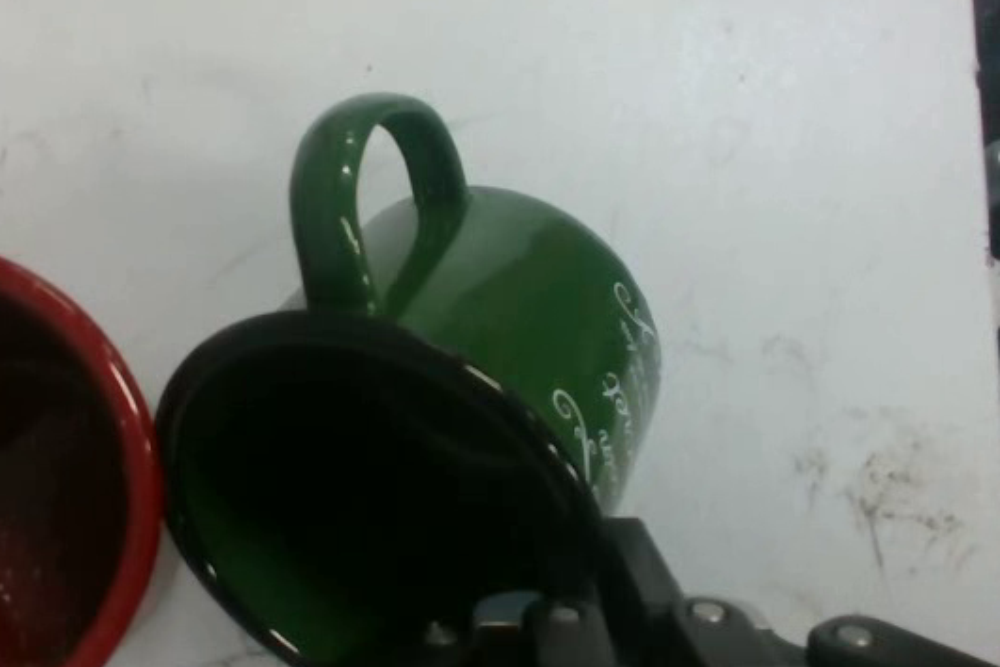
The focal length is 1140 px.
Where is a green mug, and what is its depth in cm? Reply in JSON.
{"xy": [394, 449], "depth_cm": 22.8}
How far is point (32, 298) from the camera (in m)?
0.204
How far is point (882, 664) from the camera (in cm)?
13.1
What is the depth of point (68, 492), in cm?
28.5
